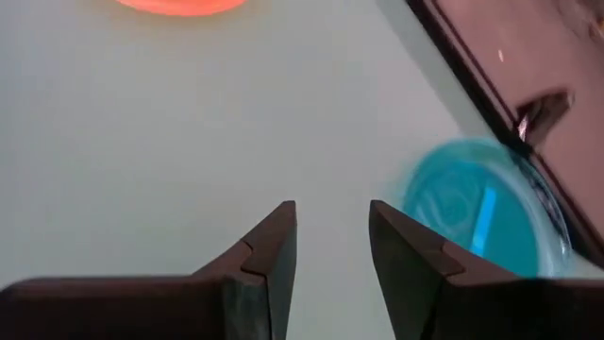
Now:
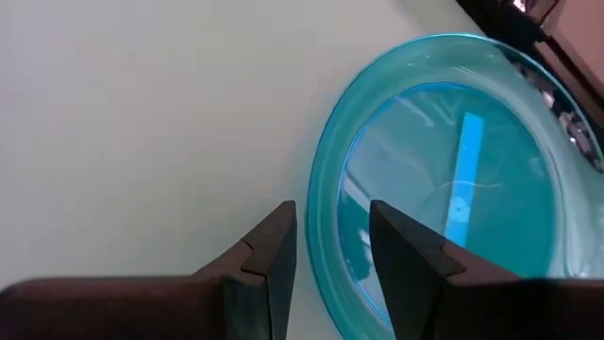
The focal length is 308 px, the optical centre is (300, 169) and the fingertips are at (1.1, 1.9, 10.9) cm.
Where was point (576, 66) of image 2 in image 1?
[554, 174]
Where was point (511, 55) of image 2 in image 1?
[515, 158]
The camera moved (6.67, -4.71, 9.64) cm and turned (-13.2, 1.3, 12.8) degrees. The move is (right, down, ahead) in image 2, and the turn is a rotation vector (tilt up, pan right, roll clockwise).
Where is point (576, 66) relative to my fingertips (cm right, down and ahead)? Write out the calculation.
Same point in image 1: (554, 174)
Lens distortion: too large to triangulate
Depth by eye ~ 15.0 cm
Right of the camera ~ 13.6 cm
Down from the camera ~ -5.0 cm
Offset = (right, down, depth) - fingertips = (13.6, -5.0, 15.0) - (1.1, 1.9, 10.9) = (12.5, -6.9, 4.1) cm
Between the fingers? no
